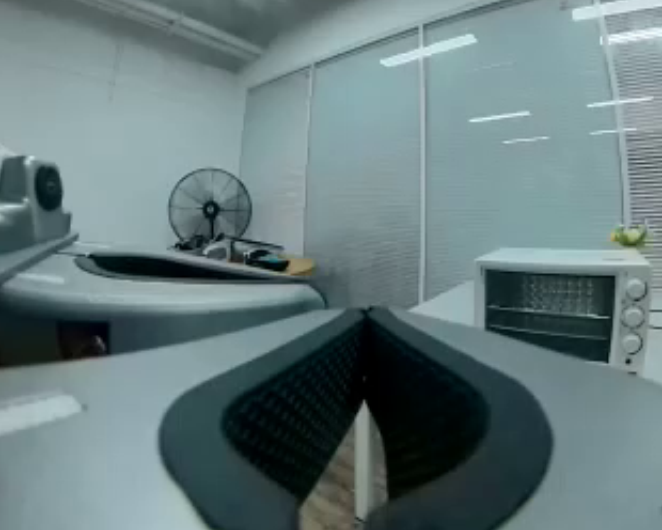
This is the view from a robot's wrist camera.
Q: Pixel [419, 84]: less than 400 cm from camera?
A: yes
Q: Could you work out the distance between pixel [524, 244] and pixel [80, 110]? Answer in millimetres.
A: 3629 mm
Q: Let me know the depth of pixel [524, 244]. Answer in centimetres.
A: 149.9 cm
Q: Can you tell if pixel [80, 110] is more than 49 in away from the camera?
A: yes
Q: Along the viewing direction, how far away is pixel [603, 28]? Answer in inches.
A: 37.0 in
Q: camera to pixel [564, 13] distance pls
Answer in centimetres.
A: 104.3 cm
